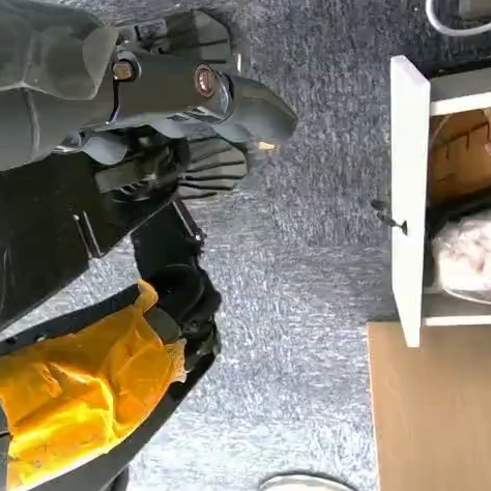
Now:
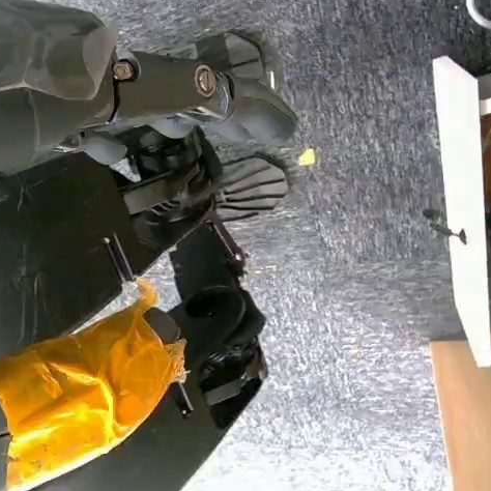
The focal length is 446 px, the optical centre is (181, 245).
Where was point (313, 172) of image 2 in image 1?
[272, 156]
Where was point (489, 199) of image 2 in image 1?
[430, 194]
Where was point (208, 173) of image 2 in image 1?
[177, 156]
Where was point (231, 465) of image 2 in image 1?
[176, 433]
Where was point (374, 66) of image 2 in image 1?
[337, 59]
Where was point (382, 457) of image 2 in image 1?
[316, 426]
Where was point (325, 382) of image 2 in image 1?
[270, 357]
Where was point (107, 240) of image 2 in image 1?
[76, 218]
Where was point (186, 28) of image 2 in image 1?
[156, 1]
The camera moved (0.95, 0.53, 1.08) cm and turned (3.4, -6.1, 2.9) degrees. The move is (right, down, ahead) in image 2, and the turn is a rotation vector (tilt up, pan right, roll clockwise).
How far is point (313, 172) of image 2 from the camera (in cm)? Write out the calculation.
Match in image 1: (272, 156)
Lens distortion: small
With the camera's turn undone = (272, 156) rotated by (-3.4, 6.1, -2.9) degrees = (317, 175)
Parallax in x = 317 - 313 = 4 px, too small to triangulate
Depth ~ 72.5 cm
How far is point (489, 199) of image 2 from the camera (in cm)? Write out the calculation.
Match in image 1: (430, 194)
Lens distortion: small
With the camera's turn undone = (430, 194) rotated by (-3.4, 6.1, -2.9) degrees = (492, 204)
Parallax in y = 204 - 199 = 5 px, too small to triangulate
Depth ~ 63.7 cm
